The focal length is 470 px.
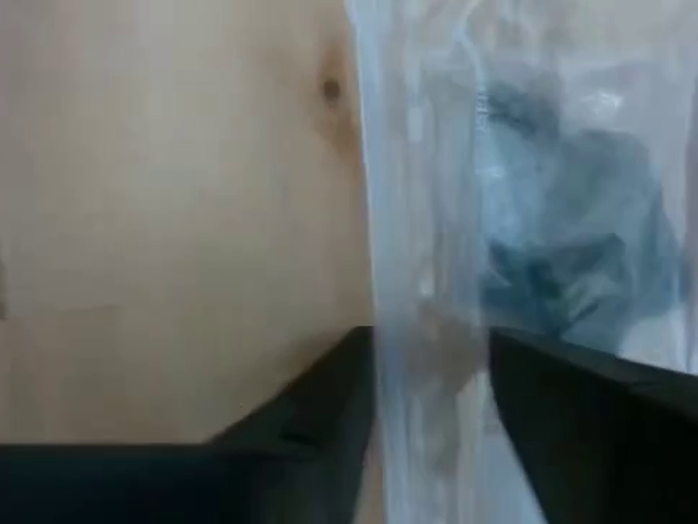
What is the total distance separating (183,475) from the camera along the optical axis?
3.7cm

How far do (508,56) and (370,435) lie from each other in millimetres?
94

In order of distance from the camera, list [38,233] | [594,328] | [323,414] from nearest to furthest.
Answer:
[323,414] → [38,233] → [594,328]

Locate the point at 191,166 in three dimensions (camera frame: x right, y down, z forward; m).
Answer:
(-0.031, -0.019, 0.095)

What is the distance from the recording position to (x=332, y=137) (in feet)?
0.326

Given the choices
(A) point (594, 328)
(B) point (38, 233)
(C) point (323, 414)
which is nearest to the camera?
(C) point (323, 414)

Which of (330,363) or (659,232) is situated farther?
(659,232)

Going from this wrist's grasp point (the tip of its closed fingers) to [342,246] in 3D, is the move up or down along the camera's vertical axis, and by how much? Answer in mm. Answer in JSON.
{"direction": "up", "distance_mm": 22}

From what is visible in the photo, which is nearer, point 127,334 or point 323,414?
point 323,414

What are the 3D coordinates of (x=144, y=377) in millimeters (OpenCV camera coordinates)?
(-38, 22, 91)

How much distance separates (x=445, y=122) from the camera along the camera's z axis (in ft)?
0.347

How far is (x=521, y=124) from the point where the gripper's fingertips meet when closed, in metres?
0.057

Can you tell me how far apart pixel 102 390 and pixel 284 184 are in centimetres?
5.1

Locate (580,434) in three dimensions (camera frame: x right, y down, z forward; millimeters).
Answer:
(31, 23, 60)

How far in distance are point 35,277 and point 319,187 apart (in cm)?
5.3

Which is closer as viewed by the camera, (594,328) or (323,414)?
(323,414)

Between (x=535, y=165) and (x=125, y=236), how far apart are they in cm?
9.1

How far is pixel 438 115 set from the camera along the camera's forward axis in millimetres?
105

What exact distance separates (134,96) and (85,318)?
0.043 meters

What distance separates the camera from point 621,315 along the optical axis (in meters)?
0.115

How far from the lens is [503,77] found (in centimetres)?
11.0

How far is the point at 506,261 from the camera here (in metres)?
0.107

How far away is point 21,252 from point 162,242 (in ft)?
0.074

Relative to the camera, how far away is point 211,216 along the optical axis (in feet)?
0.309

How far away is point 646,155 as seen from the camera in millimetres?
120

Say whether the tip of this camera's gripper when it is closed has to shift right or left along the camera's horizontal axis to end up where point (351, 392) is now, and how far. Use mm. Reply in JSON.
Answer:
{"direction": "left", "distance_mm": 19}

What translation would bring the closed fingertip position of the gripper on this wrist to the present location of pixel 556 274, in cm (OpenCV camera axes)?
(3.1, -1.6, 0.3)
